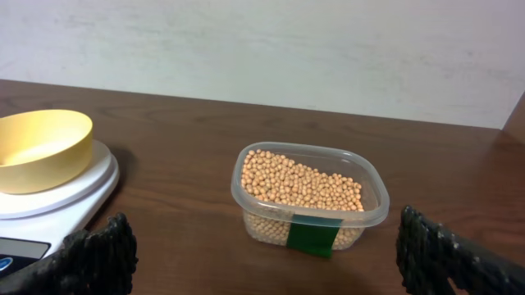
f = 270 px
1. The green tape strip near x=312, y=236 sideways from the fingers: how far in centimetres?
Right: 5.2 centimeters
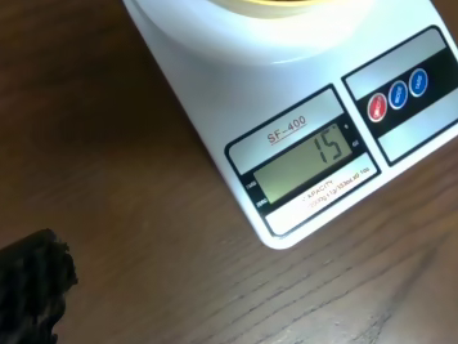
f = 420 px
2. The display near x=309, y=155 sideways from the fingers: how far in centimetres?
Right: 1.9 centimeters
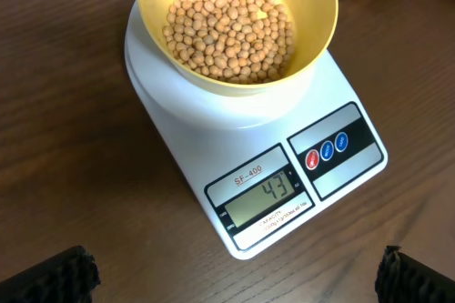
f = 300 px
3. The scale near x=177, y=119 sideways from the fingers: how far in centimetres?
Left: 4.4 centimeters
